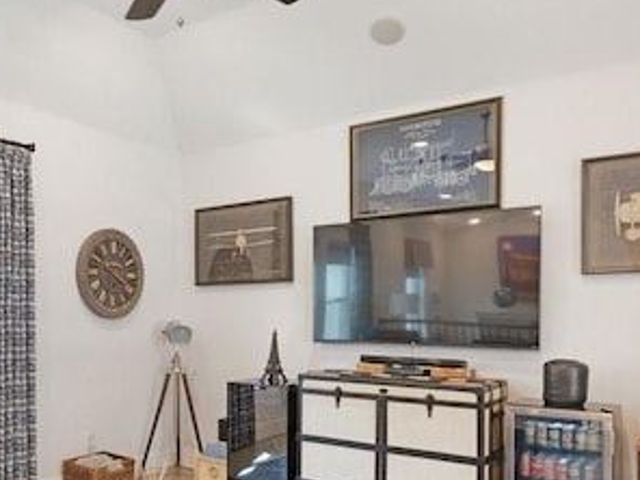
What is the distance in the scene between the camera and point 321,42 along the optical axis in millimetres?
4345

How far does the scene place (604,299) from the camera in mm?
3986

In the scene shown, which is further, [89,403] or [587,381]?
[89,403]

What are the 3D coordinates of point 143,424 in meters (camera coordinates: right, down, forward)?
(-1.44, 1.52, 4.91)

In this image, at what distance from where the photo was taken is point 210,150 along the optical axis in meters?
5.40

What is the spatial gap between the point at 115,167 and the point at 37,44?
1.18 metres

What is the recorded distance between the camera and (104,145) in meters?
4.76

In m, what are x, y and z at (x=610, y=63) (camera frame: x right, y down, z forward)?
(1.55, -0.95, 4.10)

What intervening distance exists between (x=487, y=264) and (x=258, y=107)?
6.59 ft

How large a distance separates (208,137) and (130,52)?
100 cm

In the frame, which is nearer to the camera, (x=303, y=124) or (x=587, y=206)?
(x=587, y=206)

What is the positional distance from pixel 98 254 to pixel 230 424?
64.1 inches

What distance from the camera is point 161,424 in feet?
16.6

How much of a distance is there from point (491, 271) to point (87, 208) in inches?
111

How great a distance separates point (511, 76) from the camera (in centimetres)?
430

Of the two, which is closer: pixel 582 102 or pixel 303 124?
pixel 582 102

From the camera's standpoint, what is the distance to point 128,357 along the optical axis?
4.82 metres

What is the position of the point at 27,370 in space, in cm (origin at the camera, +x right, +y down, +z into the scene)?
(-191, 85, 379)

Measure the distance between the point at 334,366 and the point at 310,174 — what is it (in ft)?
4.76

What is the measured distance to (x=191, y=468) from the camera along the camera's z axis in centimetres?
511

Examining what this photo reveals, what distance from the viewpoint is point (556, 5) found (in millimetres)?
3886
